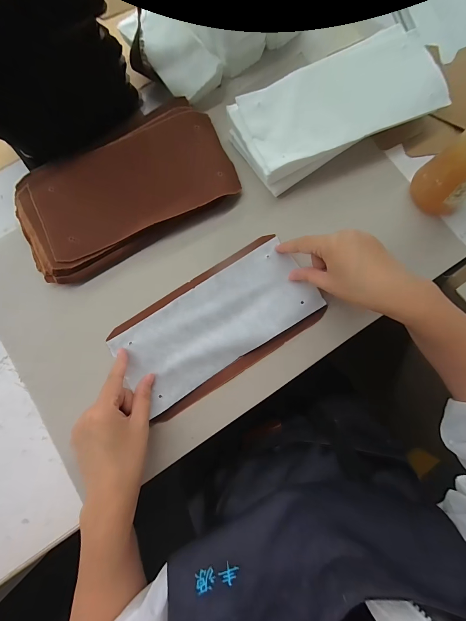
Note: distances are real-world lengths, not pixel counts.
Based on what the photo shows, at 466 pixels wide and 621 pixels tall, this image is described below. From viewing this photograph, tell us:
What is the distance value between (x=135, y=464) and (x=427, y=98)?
1.758 feet

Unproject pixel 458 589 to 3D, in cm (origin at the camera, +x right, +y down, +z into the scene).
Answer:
(14.8, 18.4, 18.1)

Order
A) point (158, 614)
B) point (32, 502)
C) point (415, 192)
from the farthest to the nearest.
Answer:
point (415, 192) → point (32, 502) → point (158, 614)

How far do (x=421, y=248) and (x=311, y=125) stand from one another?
0.682 feet

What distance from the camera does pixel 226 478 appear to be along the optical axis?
395 millimetres

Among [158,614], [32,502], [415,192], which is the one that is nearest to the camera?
[158,614]

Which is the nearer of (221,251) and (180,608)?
(180,608)

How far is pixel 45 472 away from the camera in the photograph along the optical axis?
1.044 ft

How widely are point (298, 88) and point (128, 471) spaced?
472mm

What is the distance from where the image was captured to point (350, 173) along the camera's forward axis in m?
0.366

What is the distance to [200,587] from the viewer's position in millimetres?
237

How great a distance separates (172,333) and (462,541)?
0.326 meters

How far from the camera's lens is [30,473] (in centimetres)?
31.8

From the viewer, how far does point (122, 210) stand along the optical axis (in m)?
0.349

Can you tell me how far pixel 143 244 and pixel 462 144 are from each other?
37.5 centimetres

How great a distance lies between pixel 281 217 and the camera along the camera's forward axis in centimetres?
37.3

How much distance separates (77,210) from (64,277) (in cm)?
8.5

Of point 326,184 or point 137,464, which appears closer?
point 137,464

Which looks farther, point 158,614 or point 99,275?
point 99,275

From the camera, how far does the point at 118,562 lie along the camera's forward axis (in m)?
0.251

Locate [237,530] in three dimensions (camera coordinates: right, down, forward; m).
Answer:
(0.005, 0.220, 0.276)

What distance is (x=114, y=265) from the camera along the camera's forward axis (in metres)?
0.362

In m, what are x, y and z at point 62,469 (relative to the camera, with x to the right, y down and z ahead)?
(-0.198, 0.184, 0.320)
